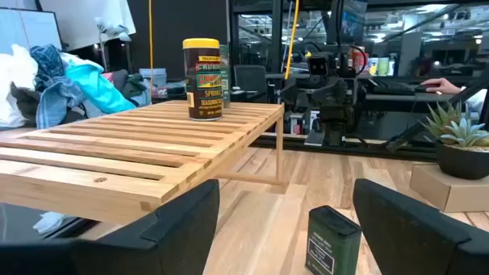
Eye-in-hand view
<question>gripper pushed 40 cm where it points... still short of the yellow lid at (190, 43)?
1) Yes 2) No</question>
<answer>2)</answer>
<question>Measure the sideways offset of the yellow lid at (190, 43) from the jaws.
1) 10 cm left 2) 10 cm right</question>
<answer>1)</answer>
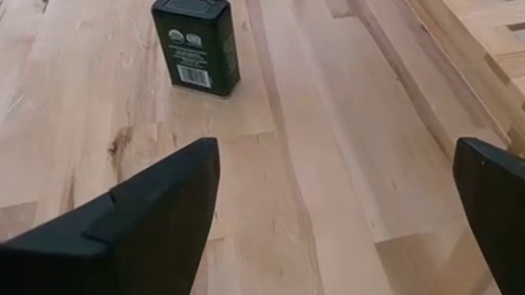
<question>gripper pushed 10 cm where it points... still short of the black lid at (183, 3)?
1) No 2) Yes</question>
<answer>2)</answer>
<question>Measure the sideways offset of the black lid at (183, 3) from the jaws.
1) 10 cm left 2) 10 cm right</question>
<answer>1)</answer>
